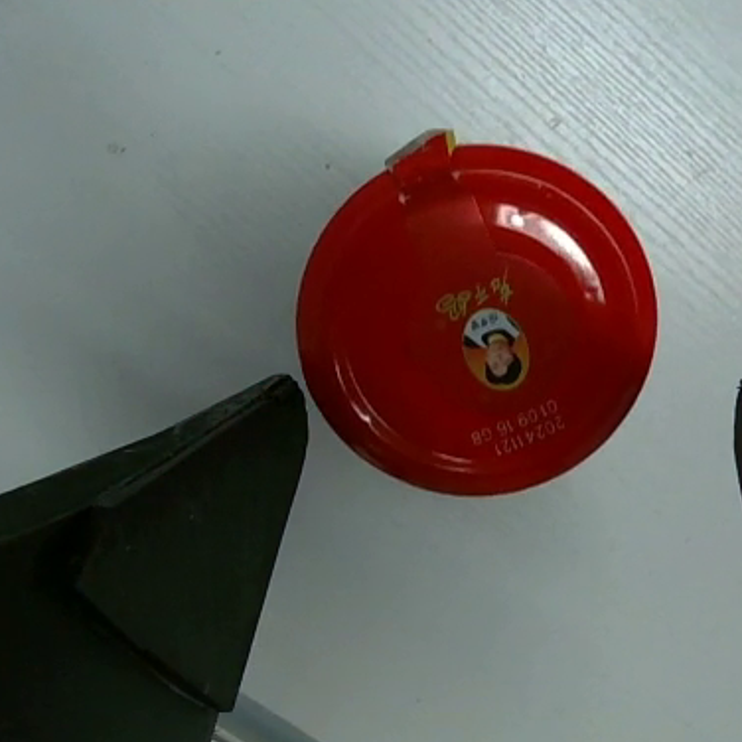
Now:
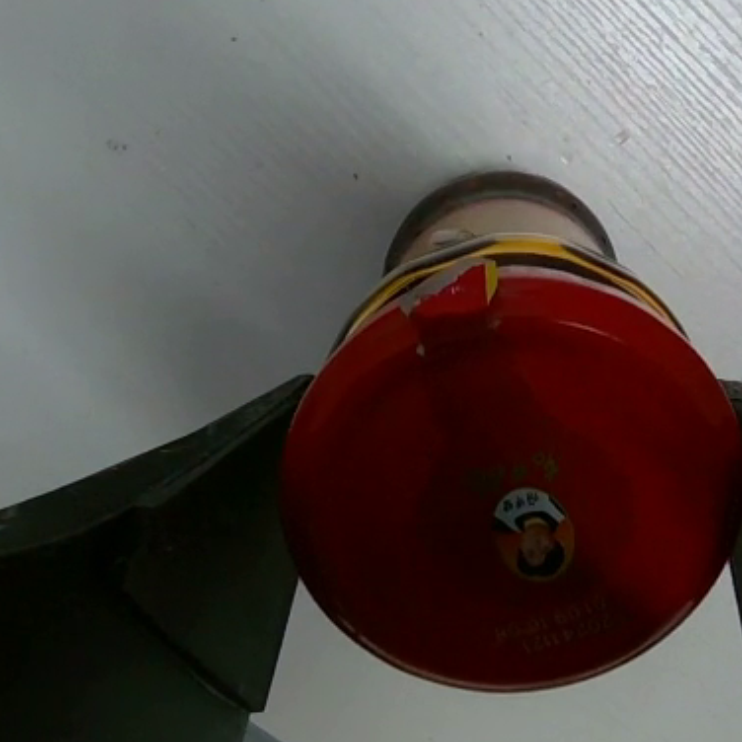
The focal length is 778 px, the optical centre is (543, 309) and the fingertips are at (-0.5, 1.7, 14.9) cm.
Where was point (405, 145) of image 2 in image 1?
[370, 137]
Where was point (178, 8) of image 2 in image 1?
[169, 28]
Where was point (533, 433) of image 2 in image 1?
[494, 266]
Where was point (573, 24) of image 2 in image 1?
[507, 29]
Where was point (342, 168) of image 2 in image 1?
[316, 161]
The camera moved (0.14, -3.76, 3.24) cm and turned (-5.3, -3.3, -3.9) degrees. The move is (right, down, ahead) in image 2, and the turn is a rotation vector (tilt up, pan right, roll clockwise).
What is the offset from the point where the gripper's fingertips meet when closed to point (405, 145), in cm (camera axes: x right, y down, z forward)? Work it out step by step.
In image 1: (370, 137)
Lens distortion: small
Without the rotation = (370, 137) rotated by (5.3, 3.3, 3.9) degrees = (427, 52)
Shift in y = 52 - 145 = -93 px
Pixels from centre = 52 - 309 = -257 px
Depth = (focal length * move down - pixels from centre * move ahead) / shift = (778 * (-3.76) - (-257) * 3.24) / (-93) = (-2925.28 - (-832.68)) / (-93) = -2092.6 / (-93) = 22.5 cm
Right of the camera = (x - centre x) * depth / focal length = (405 - 543) * 22.5 / 778 = -4.0 cm
Down from the camera = (y - centre y) * depth / focal length = (145 - 309) * 22.5 / 778 = -4.7 cm
From the fingertips = (right, down, depth) - fingertips = (-4.0, -4.7, 22.5) - (-0.5, 1.7, 14.9) = (-3.5, -6.4, 7.6) cm
Between the fingers? no
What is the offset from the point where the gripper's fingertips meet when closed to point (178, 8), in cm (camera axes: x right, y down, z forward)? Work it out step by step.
In image 1: (169, 28)
Lens distortion: small
Without the rotation = (169, 28) rotated by (5.3, 3.3, 3.9) degrees = (232, -72)
Shift in y = -72 - 8 = -80 px
Pixels from centre = -72 - 309 = -381 px
Depth = (focal length * move down - pixels from centre * move ahead) / shift = (778 * (-3.76) - (-381) * 3.24) / (-80) = (-2925.28 - (-1234.44)) / (-80) = -1690.84 / (-80) = 21.1 cm
Right of the camera: about -10.1 cm
Down from the camera: about -8.3 cm
From the fingertips = (right, down, depth) - fingertips = (-10.1, -8.3, 21.1) - (-0.5, 1.7, 14.9) = (-9.6, -10.0, 6.2) cm
Between the fingers? no
